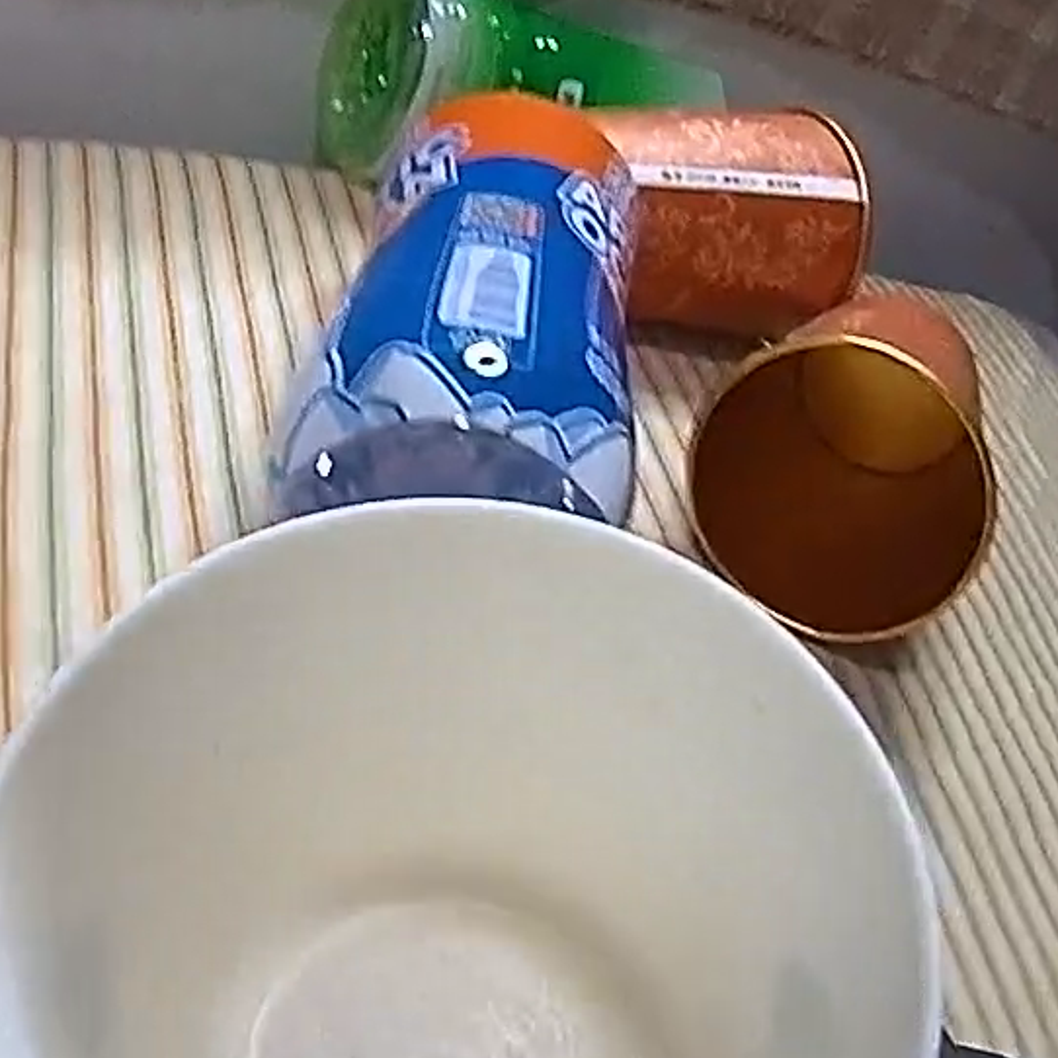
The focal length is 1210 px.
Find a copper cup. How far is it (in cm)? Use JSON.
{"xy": [842, 490], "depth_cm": 29.4}
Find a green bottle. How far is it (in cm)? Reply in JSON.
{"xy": [420, 32], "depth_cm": 29.6}
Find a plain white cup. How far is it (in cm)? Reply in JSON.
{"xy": [442, 1002], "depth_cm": 12.4}
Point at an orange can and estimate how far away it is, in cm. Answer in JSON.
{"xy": [744, 200], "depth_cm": 29.3}
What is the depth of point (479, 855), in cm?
12.4
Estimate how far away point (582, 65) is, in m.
0.322
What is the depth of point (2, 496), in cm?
22.2
